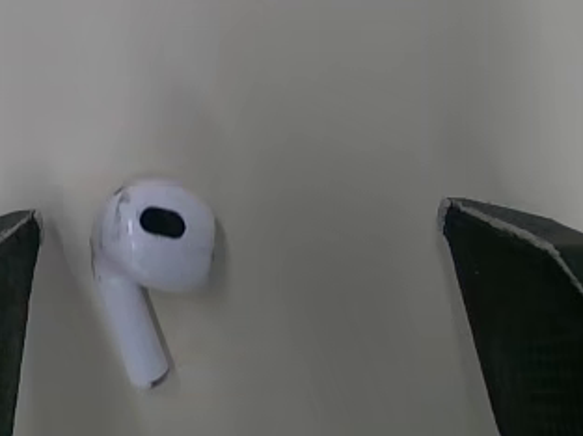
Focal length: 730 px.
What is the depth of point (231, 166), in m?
0.103
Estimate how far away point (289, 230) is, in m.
0.105
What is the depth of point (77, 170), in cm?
10.2
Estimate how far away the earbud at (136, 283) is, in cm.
10.2
